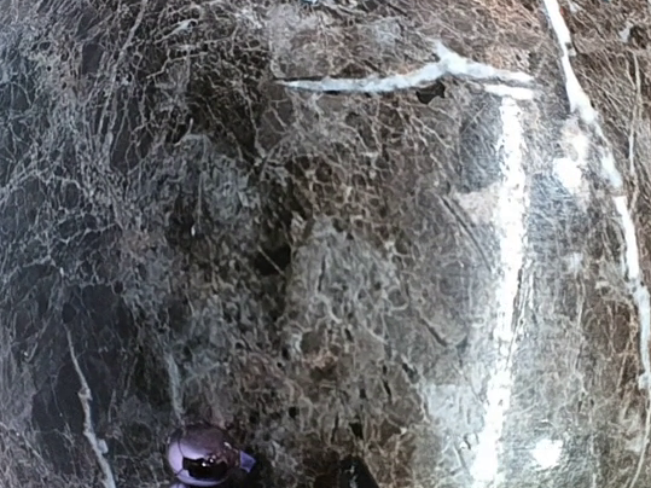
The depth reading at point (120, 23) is 11.2 cm.
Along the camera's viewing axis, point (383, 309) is 10.2 cm out.
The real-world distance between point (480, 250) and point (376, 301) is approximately 3.0 cm.
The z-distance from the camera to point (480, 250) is 10.1 cm.
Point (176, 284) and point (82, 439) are 6.2 cm apart.
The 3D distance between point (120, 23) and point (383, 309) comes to 12.2 cm.
